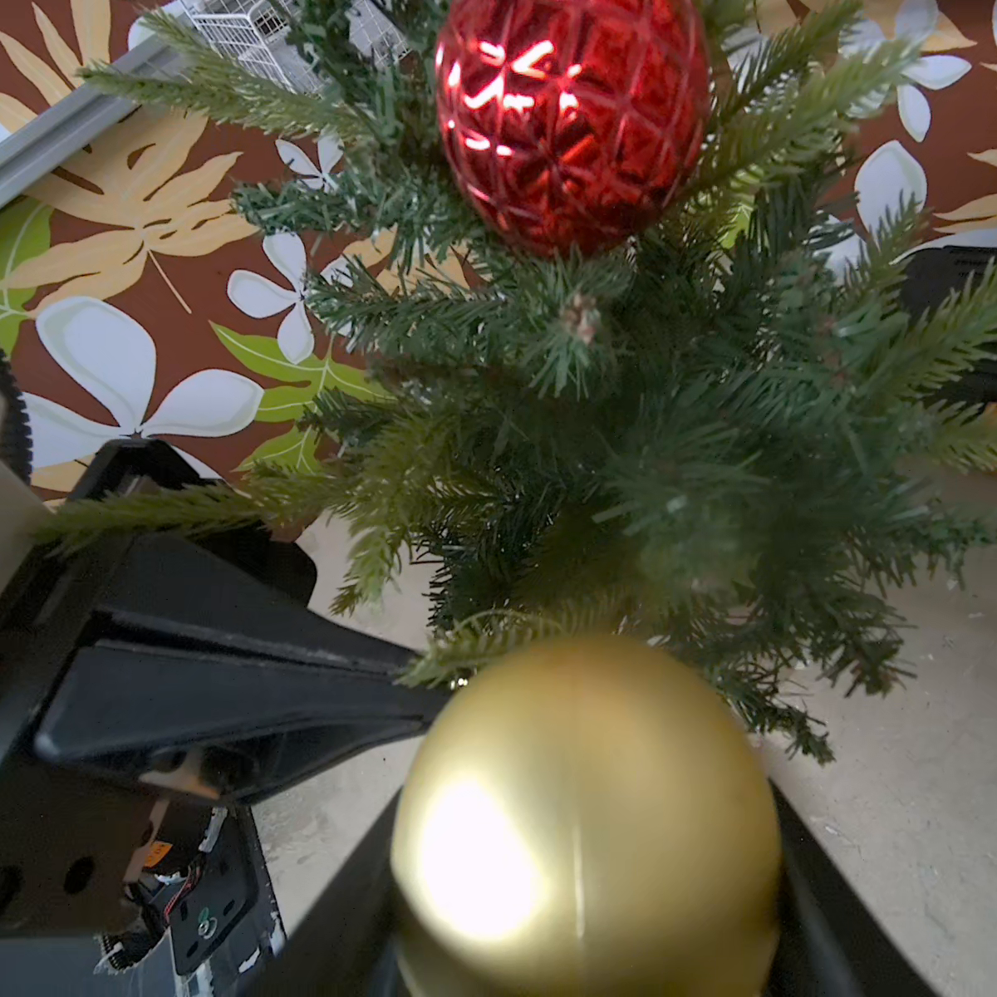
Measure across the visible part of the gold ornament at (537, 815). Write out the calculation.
Actual span ≈ 5.1 cm
Endpoints: (396, 815), (777, 815)
Span in pixels = 777 − 396 = 381 px
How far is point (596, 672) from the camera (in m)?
0.080
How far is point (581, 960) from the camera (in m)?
0.062
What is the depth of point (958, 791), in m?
0.294
